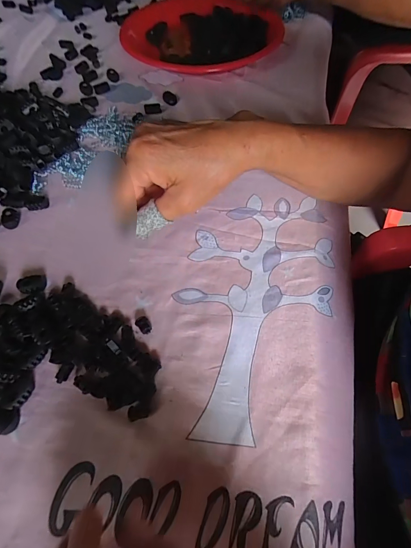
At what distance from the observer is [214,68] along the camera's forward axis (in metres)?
0.448

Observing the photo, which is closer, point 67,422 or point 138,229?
point 67,422

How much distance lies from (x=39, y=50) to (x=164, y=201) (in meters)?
0.466

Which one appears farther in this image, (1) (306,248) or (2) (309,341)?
(1) (306,248)

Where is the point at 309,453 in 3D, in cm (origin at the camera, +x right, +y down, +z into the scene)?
(7.4, 12.6, 21.1)

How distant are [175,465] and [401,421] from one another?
173mm

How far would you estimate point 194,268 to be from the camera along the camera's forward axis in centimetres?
30.1

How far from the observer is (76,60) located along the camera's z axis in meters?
0.511

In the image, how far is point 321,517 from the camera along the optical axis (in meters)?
0.195

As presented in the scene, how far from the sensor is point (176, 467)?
218 millimetres

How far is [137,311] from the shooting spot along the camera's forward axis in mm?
281

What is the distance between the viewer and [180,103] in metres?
0.440

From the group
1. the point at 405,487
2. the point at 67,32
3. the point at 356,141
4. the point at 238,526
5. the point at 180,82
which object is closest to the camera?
the point at 238,526

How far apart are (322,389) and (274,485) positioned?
0.075 meters

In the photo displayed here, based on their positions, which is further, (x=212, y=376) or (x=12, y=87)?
(x=12, y=87)

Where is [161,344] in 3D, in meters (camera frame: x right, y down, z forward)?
(-0.035, 0.059, 0.263)

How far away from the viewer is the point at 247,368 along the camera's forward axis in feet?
0.809

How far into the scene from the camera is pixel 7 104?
399mm

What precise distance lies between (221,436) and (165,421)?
0.042 meters

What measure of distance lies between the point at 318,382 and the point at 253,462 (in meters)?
0.076

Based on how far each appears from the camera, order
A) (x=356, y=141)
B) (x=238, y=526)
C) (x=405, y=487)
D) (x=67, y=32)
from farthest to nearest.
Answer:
(x=67, y=32)
(x=356, y=141)
(x=405, y=487)
(x=238, y=526)

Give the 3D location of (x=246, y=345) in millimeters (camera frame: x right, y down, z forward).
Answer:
(36, 60, 256)

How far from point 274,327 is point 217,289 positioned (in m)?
0.062
